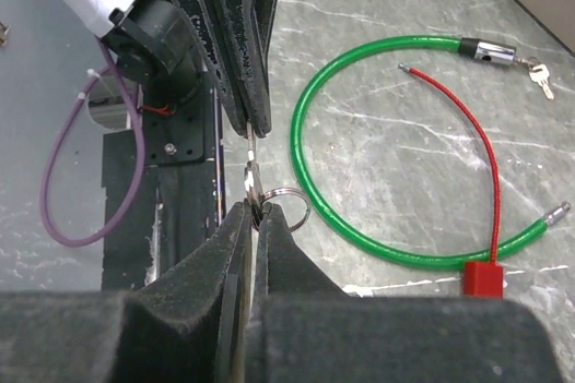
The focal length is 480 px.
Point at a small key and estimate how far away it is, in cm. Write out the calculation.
Pixel: (539, 74)
Edge pixels: (534, 64), (552, 99)
Size in the image = √((552 - 534)² + (99 - 64)²) = 39 px
Real size ≈ 4.4 cm
Distance from the camera = focal length × real size / size in the image = 480 × 4.4 / 39 = 54.2 cm
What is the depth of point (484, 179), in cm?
47.8
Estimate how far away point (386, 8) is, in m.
0.578
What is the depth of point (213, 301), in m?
0.073
